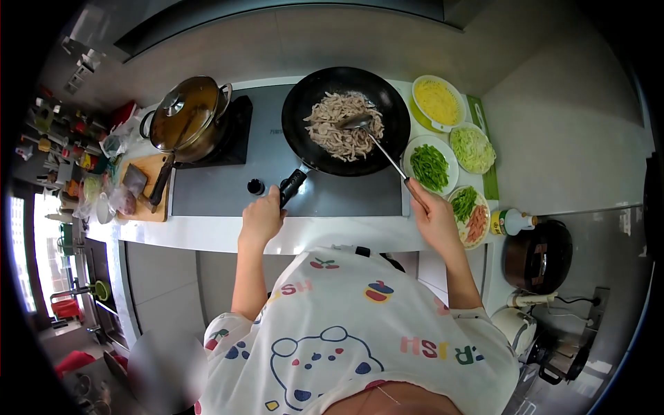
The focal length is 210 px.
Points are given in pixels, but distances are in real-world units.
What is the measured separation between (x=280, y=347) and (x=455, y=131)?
0.770m

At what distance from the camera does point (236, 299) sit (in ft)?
1.128

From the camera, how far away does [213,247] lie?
0.648 m

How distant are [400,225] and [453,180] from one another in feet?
0.759

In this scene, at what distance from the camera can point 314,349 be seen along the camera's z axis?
20.0cm

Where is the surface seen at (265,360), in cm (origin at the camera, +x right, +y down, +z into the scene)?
(-8.0, 17.1, 18.1)

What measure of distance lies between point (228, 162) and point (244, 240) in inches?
12.89

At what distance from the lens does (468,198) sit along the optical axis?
0.593 m

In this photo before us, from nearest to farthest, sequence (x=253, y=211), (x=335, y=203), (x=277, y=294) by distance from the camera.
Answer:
(x=277, y=294), (x=253, y=211), (x=335, y=203)

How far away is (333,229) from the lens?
610 mm

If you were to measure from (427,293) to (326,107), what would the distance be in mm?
510

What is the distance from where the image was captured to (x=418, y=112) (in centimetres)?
60.9

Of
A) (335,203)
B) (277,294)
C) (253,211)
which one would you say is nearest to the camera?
(277,294)

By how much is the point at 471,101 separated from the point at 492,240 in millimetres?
560

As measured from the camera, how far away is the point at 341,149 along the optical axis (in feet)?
1.769

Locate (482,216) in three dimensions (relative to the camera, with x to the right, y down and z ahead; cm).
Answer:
(48.5, 3.1, 59.4)

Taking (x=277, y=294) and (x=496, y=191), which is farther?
(x=496, y=191)

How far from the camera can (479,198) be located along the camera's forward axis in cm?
62.0

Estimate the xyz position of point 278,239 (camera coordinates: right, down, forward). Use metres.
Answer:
(-0.173, 0.097, 0.605)

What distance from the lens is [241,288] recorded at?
0.340 m

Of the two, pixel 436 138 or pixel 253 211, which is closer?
pixel 253 211

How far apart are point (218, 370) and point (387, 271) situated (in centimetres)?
30.2
